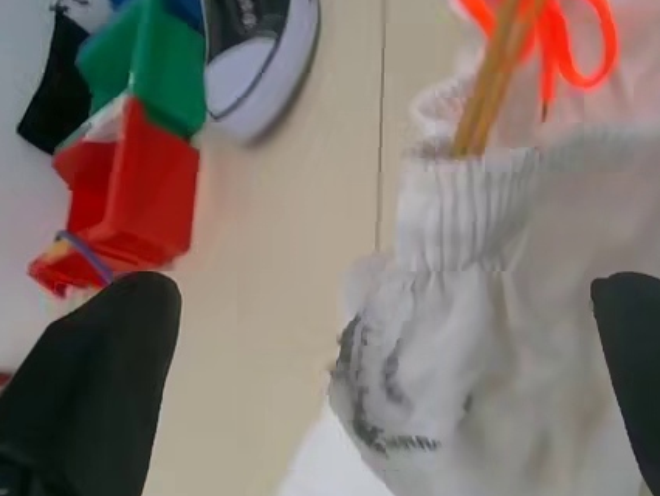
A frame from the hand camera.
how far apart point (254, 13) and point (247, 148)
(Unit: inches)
My estimate is 3.9 inches.
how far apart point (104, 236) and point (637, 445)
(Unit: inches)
My estimate is 16.1 inches.
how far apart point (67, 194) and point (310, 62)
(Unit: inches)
My estimate is 12.7 inches.
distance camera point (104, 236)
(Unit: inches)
17.2 inches.
